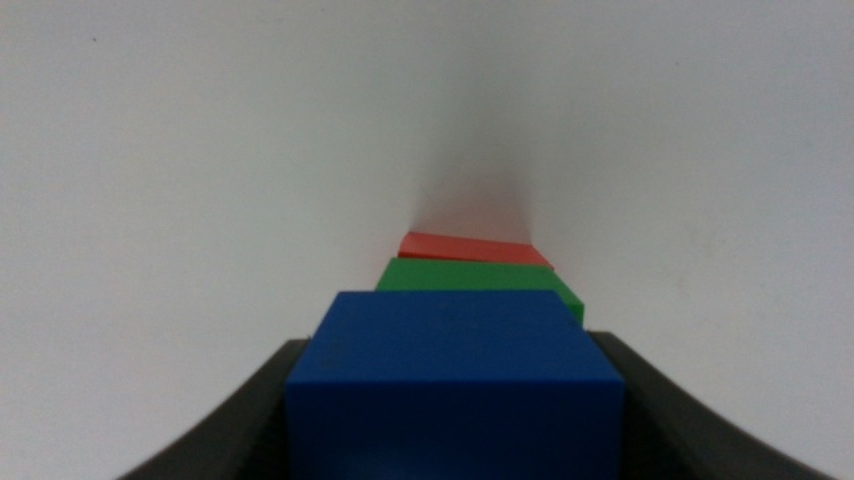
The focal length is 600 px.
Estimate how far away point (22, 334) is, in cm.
23.1
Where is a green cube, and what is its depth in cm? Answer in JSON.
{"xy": [414, 274], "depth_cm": 18.4}
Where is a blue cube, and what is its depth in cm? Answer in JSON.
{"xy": [451, 384], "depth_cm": 9.9}
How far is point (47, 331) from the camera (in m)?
0.23
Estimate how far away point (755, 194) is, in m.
0.23
